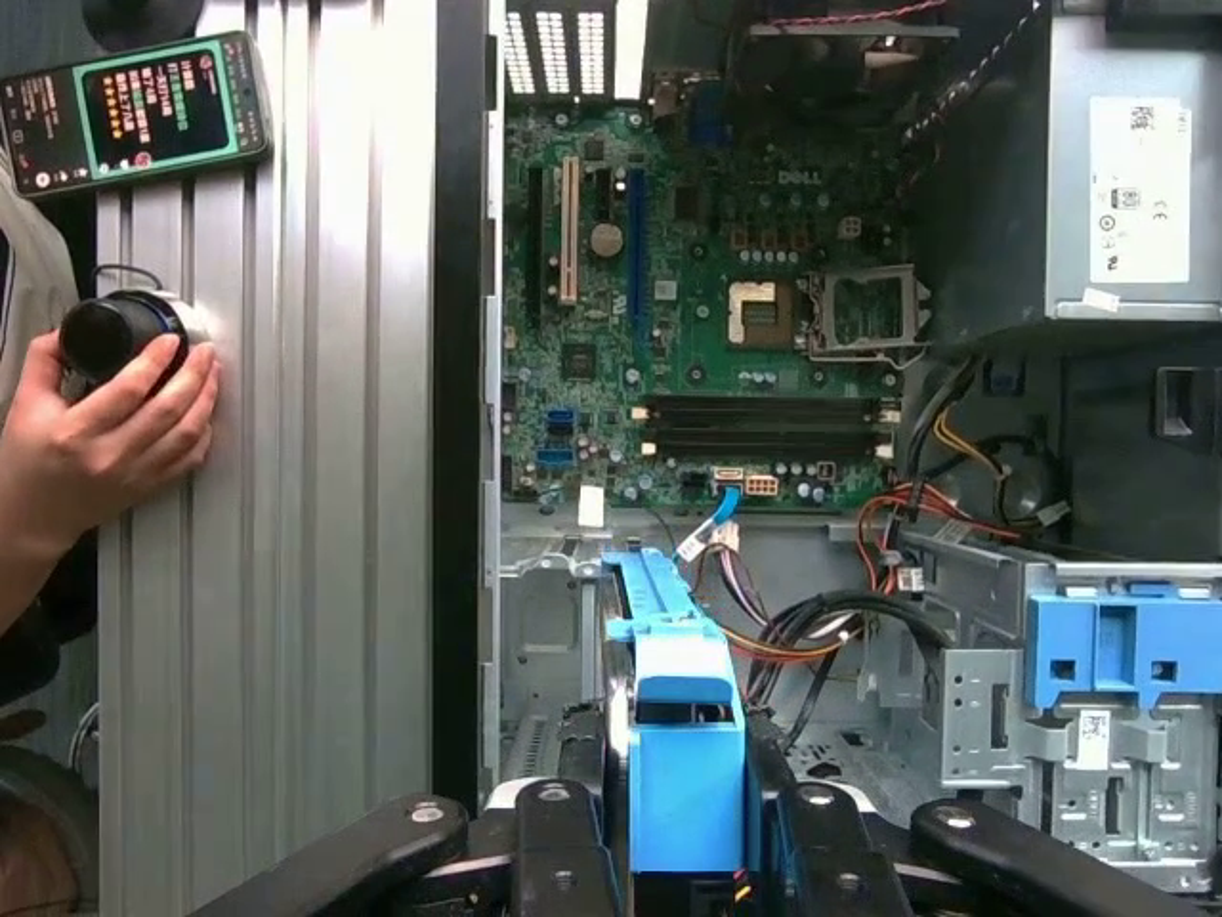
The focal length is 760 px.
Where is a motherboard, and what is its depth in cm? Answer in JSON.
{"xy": [715, 295], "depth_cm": 46.1}
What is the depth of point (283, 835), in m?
0.48
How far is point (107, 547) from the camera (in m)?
0.48
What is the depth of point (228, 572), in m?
0.48
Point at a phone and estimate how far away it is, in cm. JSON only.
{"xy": [180, 106], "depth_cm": 46.1}
